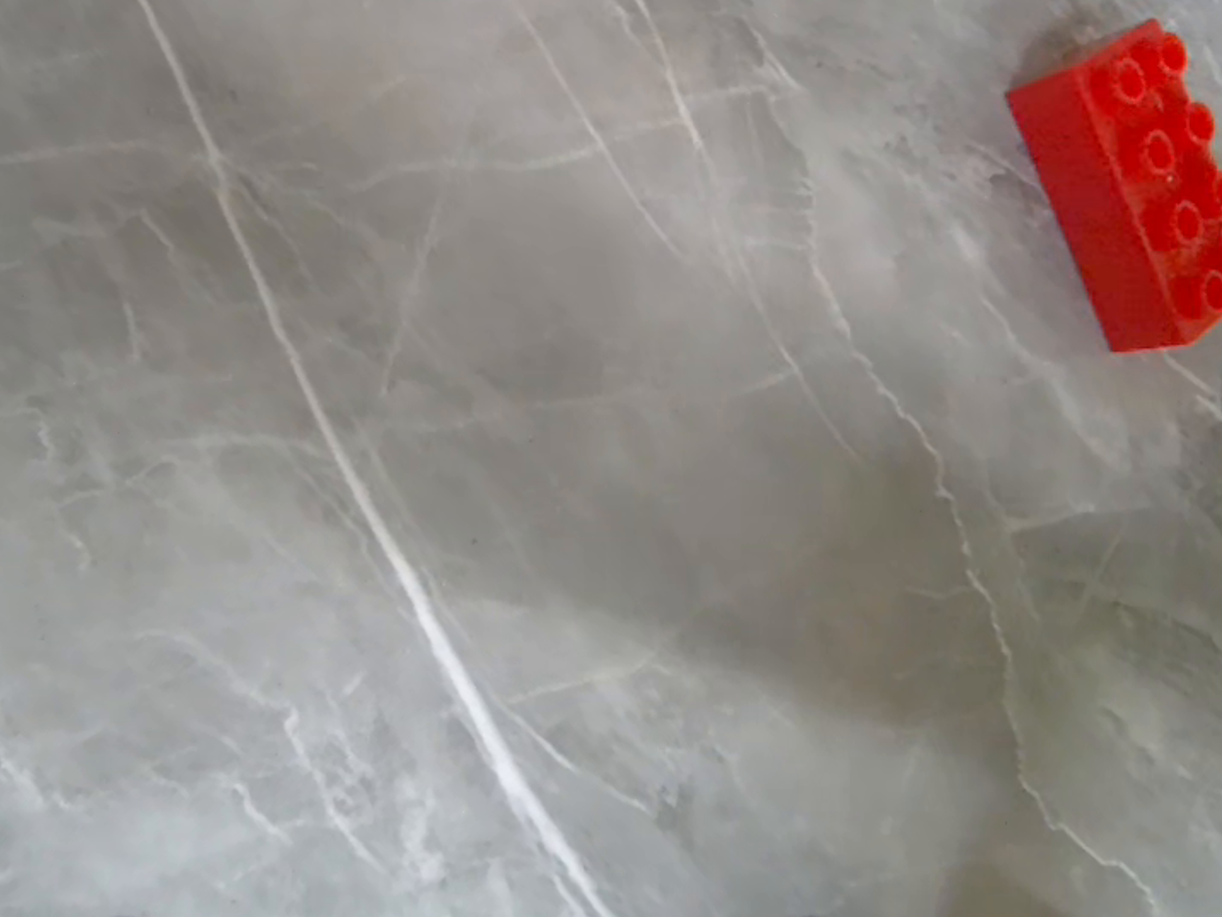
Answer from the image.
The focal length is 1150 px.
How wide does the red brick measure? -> Approx. 3.8 cm
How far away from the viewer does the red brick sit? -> Approx. 25.6 cm
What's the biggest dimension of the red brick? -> Approx. 6.4 cm
